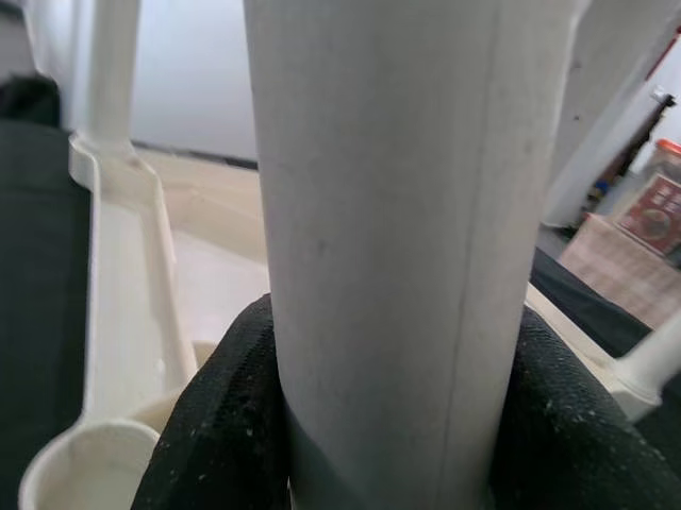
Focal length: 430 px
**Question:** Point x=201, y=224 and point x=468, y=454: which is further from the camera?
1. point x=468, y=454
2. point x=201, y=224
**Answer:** 2

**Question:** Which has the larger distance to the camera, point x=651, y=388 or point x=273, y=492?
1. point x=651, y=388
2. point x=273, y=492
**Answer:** 1

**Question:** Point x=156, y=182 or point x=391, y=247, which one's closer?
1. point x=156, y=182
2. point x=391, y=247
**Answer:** 2

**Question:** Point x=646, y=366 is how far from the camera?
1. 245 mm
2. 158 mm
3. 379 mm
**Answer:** 3

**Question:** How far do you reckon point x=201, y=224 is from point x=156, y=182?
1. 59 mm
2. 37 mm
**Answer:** 1

